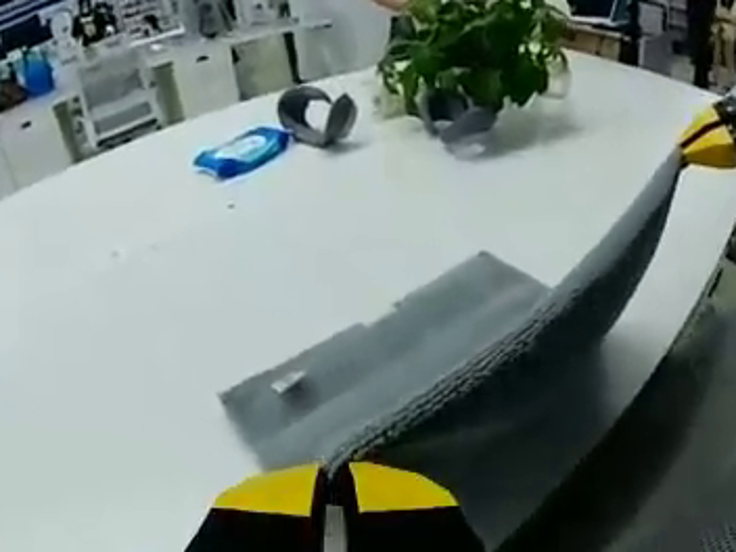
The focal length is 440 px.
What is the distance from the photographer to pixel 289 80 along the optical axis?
13.047ft

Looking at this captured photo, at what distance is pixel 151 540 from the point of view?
269 mm

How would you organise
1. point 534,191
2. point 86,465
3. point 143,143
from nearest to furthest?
point 86,465
point 534,191
point 143,143

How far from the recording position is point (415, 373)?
39.4cm

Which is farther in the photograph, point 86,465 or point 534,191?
point 534,191

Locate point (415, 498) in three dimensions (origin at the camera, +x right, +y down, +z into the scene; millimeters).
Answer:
(11, 49, 89)

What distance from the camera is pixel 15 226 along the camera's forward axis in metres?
0.712

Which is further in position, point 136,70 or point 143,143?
point 136,70

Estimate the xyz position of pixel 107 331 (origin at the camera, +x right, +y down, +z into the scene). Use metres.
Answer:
(-0.308, 0.068, 0.459)

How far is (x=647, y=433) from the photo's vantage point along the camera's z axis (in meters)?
0.310

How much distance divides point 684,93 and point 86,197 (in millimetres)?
1802

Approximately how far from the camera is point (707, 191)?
0.622 meters

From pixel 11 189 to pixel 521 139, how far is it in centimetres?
272.3

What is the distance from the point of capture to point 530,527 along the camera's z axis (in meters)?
0.270

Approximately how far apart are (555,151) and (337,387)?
620 mm

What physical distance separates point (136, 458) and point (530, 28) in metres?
0.917

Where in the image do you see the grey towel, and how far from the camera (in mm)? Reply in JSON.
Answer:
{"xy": [408, 350], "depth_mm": 417}

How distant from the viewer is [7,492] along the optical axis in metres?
0.281
